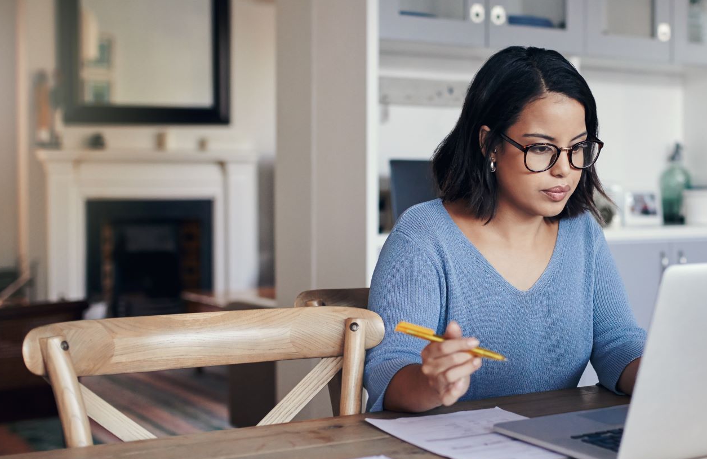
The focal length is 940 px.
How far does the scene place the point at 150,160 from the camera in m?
6.53

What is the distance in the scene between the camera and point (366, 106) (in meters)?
2.68

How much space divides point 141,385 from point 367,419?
418cm

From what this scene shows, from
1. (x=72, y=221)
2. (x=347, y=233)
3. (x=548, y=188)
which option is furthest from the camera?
(x=72, y=221)

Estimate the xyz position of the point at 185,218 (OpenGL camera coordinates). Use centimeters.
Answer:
(-119, 8, -673)

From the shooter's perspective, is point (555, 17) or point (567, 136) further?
point (555, 17)

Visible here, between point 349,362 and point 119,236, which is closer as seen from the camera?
point 349,362

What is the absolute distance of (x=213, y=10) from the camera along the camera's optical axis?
6.68 meters

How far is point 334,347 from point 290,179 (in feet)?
5.88

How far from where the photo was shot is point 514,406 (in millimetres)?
1220

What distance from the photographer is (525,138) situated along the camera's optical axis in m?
1.55

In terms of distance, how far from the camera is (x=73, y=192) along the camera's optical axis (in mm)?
6450

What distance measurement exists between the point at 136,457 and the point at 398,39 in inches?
80.9

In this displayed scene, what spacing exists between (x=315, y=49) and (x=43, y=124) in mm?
4036

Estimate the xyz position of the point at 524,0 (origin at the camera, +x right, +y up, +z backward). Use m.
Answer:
(0.56, 0.75, -3.09)

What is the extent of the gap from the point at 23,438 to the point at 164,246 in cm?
285

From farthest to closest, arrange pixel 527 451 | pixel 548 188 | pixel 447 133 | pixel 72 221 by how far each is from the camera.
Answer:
pixel 72 221 → pixel 447 133 → pixel 548 188 → pixel 527 451

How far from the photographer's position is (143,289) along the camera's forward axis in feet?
21.9

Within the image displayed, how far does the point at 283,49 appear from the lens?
10.2 ft

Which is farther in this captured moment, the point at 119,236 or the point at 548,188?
the point at 119,236

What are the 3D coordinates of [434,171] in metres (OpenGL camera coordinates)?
(0.15, 0.11, -1.72)

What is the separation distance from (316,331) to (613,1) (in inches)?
94.3

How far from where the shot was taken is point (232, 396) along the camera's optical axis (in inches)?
140
